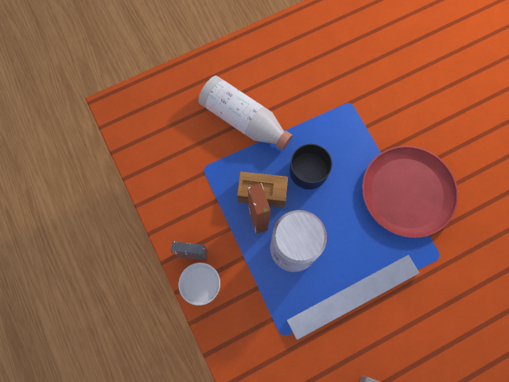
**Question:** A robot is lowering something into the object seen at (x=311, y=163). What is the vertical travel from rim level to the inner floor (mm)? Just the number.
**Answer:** 37

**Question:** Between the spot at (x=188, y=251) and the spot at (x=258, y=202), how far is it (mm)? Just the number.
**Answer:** 135

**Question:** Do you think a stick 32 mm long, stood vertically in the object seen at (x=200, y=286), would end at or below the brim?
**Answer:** No.

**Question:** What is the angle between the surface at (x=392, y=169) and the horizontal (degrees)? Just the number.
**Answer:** 0

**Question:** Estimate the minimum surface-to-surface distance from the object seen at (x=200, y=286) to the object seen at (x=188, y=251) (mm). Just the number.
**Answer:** 7

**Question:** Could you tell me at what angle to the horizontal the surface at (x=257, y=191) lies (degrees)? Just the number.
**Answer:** 0

